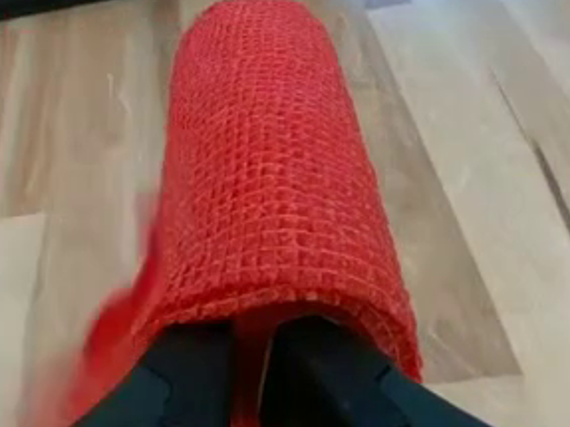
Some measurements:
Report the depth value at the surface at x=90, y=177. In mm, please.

383

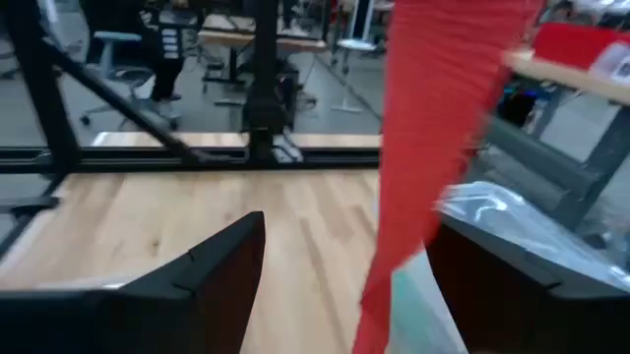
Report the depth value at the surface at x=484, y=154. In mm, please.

1662

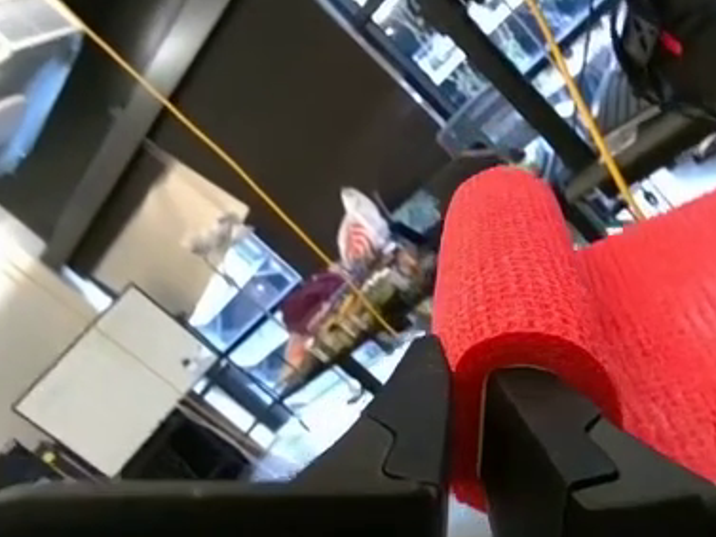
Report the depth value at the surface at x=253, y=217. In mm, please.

3951

